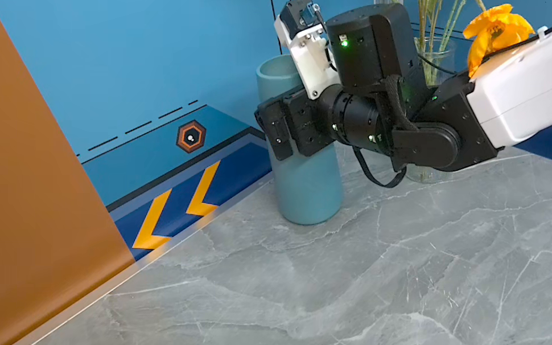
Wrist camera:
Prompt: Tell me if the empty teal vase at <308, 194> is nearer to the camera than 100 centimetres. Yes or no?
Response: yes

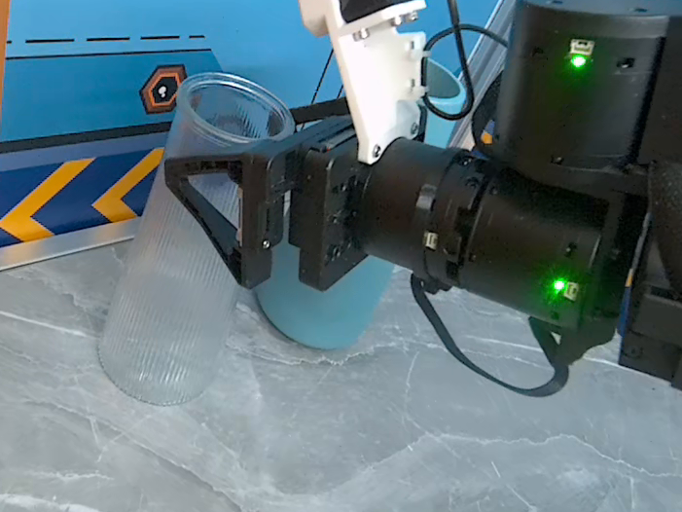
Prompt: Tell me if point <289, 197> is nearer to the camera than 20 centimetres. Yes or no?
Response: no

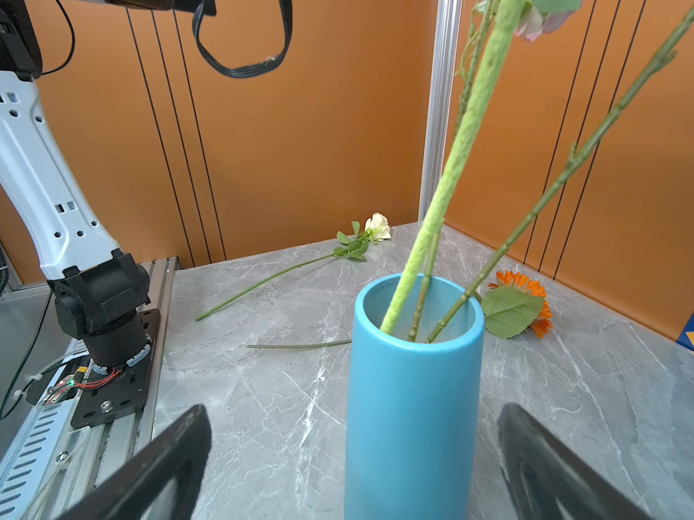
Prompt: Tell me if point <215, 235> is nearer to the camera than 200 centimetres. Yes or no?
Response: yes

